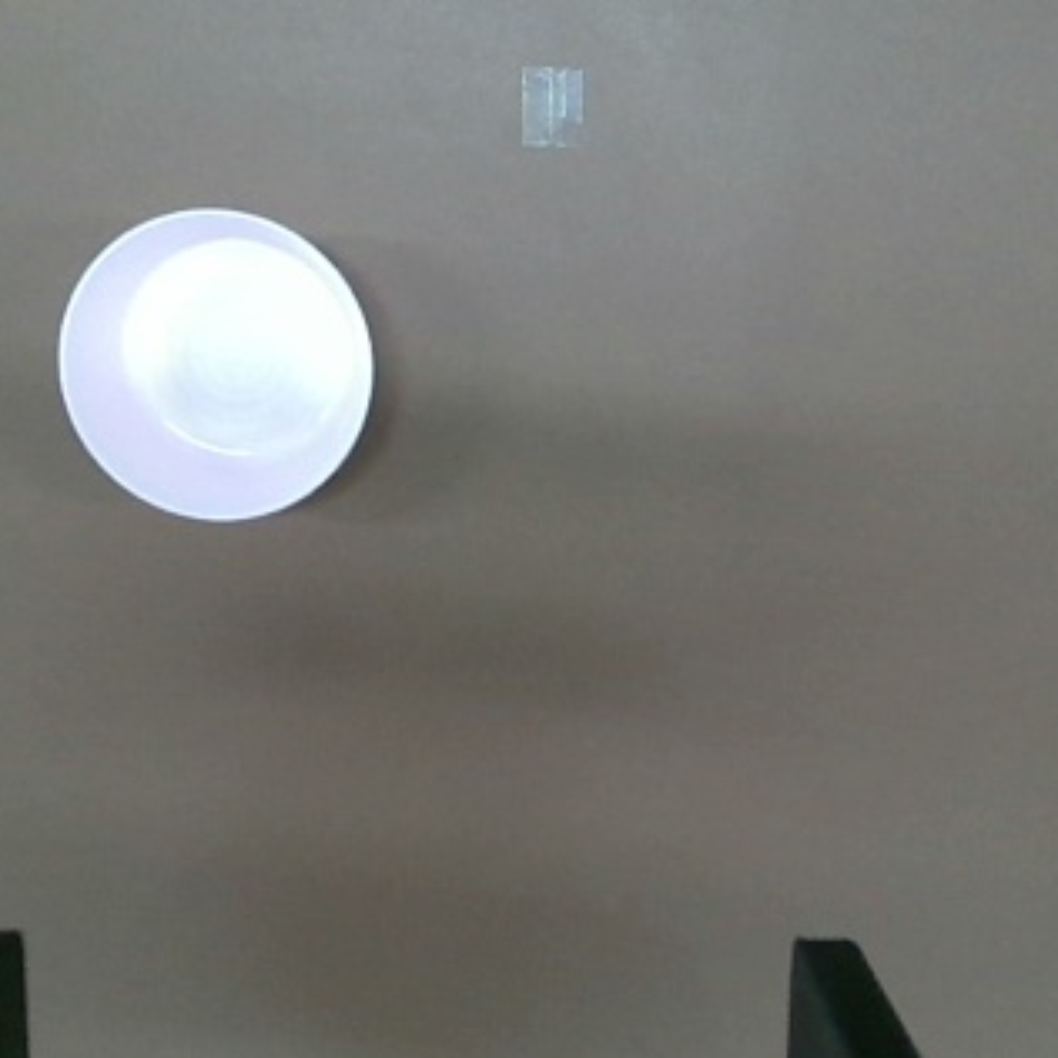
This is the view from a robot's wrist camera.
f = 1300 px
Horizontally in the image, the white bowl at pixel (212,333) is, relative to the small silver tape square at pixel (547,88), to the left.
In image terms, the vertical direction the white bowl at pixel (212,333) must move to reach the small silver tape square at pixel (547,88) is up.
